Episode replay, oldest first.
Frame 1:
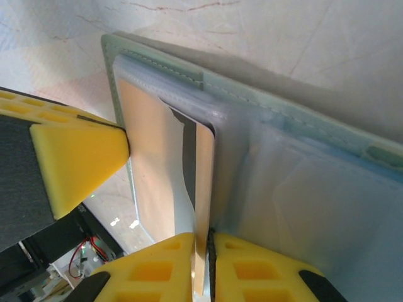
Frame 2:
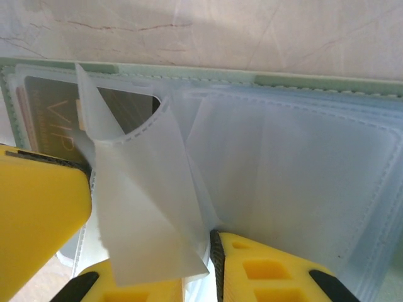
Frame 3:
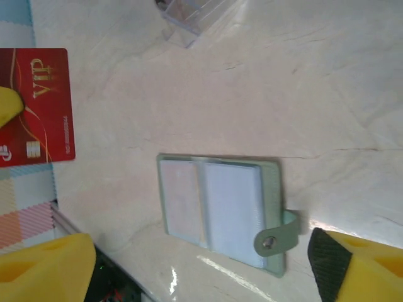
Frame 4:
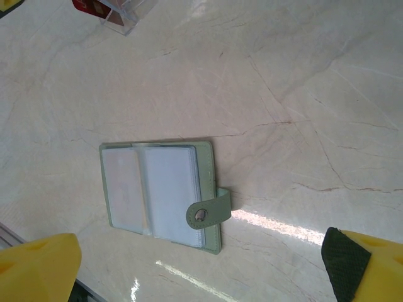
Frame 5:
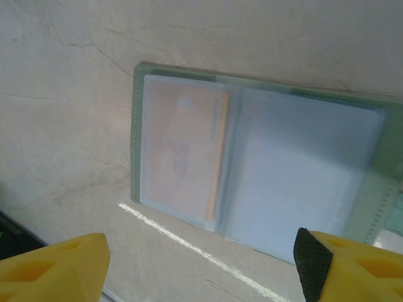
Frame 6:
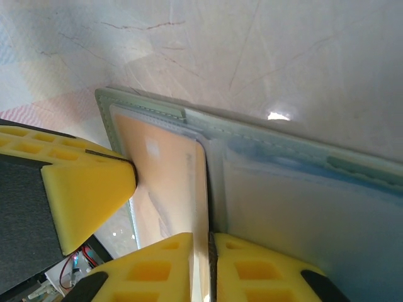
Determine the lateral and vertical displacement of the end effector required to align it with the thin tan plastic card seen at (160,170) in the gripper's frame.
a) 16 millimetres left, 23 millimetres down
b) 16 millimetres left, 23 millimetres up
b
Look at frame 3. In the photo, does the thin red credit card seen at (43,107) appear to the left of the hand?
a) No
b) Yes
b
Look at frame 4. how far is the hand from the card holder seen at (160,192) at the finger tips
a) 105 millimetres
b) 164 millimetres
b
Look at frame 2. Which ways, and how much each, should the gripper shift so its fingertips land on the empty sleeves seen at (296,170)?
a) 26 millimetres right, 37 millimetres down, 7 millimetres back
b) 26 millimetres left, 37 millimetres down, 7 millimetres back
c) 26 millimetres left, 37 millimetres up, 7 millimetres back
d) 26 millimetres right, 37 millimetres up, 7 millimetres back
d
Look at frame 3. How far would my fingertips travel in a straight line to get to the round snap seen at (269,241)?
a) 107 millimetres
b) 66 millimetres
a
